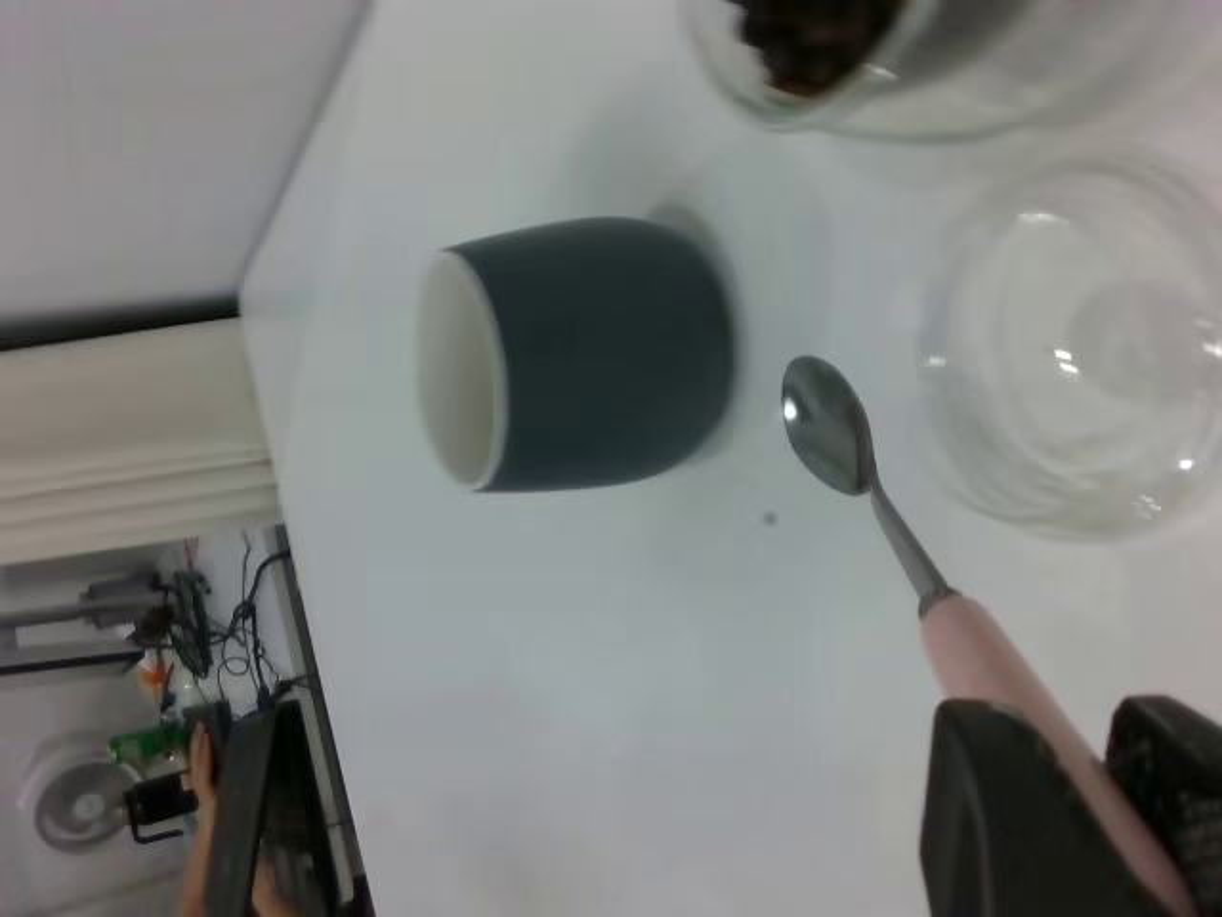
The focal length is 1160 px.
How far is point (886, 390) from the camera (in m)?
0.335
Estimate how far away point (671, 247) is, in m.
0.396
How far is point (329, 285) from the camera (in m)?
0.779
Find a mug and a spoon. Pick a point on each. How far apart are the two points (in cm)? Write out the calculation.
Mug: pixel (575, 342), depth: about 36.1 cm
Spoon: pixel (978, 663), depth: about 13.1 cm
Offset in the image plane: about 7.9 cm
Depth offset = 36.1 - 13.1 = 23.0 cm
Straight-line distance = sqrt(offset in the image plane^2 + depth offset^2) = sqrt(7.9^2 + 23.0^2) = 24.3 cm
